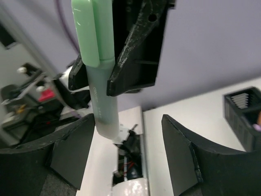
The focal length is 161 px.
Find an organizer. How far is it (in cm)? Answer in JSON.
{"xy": [244, 112], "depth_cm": 51.1}
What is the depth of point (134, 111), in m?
0.886
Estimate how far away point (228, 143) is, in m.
0.580
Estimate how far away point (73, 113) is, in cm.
111.5
